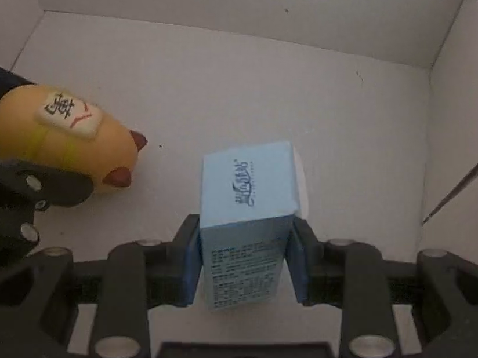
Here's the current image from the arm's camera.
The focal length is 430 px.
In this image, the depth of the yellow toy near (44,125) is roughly 0.179 meters.
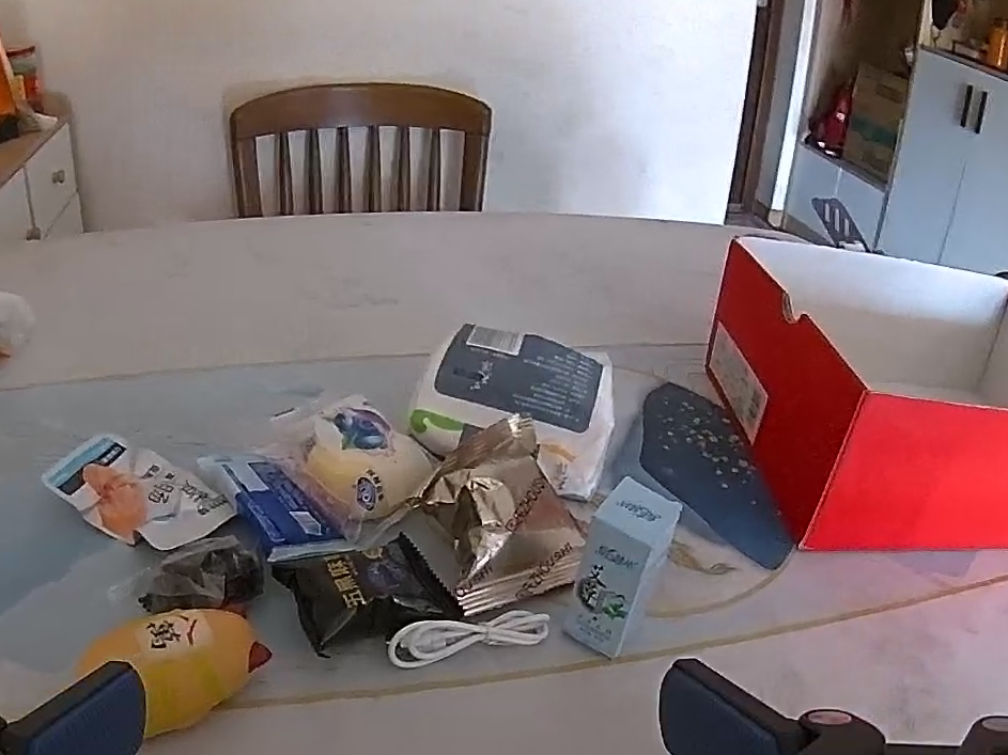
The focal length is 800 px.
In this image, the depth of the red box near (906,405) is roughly 0.350 meters.
